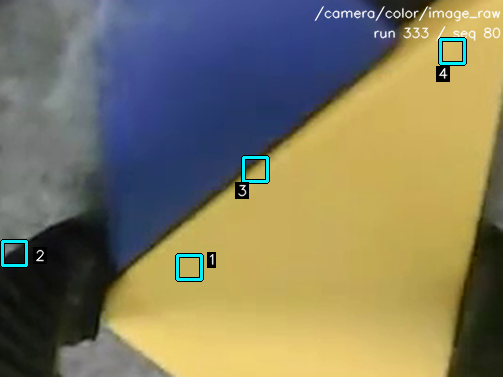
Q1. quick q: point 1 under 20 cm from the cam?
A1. yes

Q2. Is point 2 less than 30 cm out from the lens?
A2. yes

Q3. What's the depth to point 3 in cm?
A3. 10.4 cm

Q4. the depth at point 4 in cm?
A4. 9.4 cm

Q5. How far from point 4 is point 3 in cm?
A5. 2.7 cm

